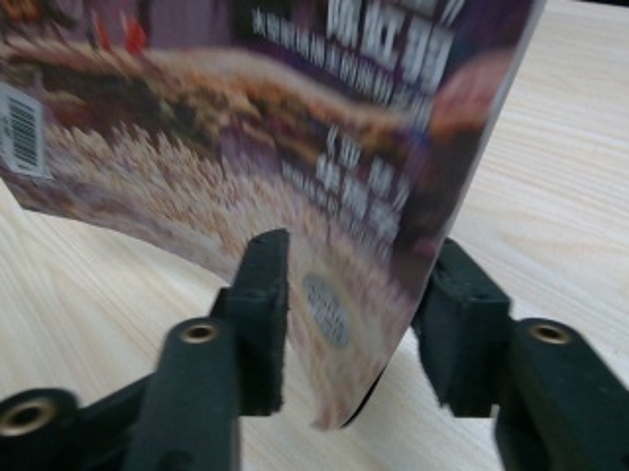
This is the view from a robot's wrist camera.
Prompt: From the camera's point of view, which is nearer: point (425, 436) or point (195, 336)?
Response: Point (195, 336)

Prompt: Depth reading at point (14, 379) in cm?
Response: 20 centimeters

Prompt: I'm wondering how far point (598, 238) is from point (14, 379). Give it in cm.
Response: 30 centimeters

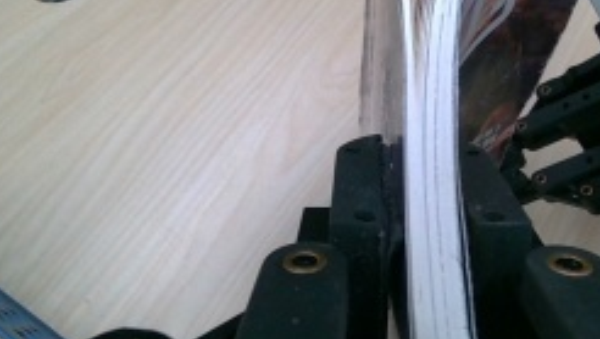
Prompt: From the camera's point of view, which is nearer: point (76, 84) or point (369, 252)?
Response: Point (369, 252)

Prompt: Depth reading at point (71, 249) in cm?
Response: 36 centimeters

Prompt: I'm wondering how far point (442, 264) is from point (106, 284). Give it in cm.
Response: 31 centimeters

